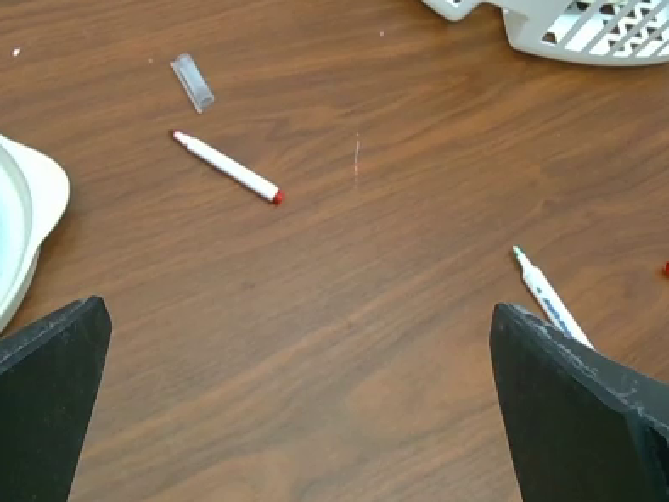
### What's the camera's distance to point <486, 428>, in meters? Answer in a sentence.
Looking through the camera, point <486, 428> is about 0.409 m away.

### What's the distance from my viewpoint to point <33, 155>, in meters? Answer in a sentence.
Along the camera's viewing axis, point <33, 155> is 0.383 m out.

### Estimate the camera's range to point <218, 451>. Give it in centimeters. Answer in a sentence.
Seen from the camera, point <218, 451> lies at a depth of 37.0 cm.

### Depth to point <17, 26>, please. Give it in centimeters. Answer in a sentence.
The camera sees point <17, 26> at a depth of 44.5 cm.

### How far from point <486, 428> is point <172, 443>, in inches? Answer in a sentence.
Point <172, 443> and point <486, 428> sit about 7.3 in from each other.

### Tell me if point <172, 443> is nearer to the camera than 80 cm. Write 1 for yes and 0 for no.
1

